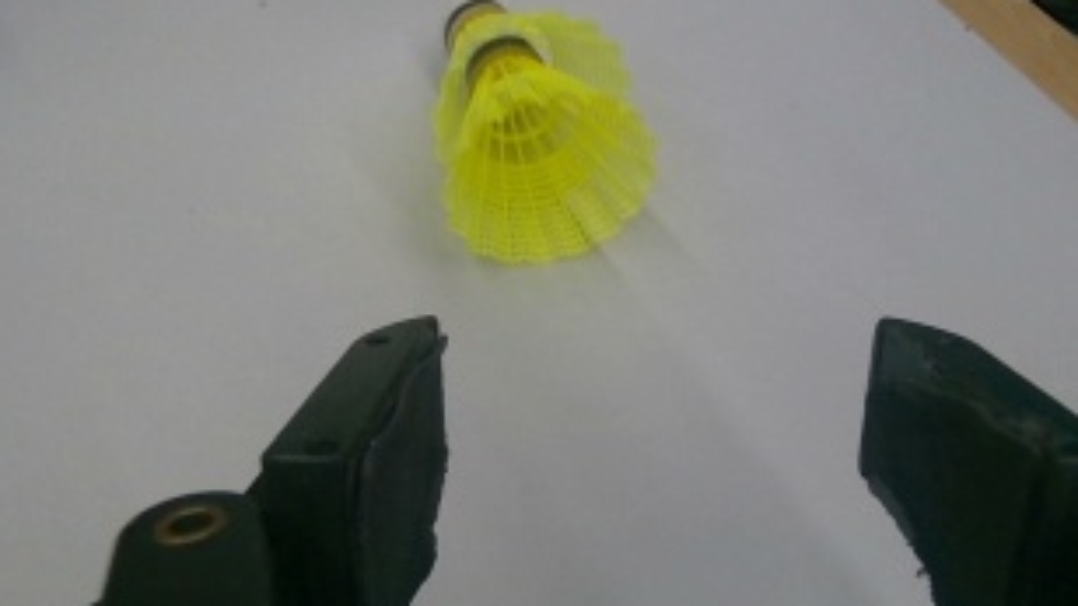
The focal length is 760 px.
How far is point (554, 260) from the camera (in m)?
0.25
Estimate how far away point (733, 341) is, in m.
0.24
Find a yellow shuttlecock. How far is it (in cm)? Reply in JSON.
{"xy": [544, 134], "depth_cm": 24.9}
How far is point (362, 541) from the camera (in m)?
0.07
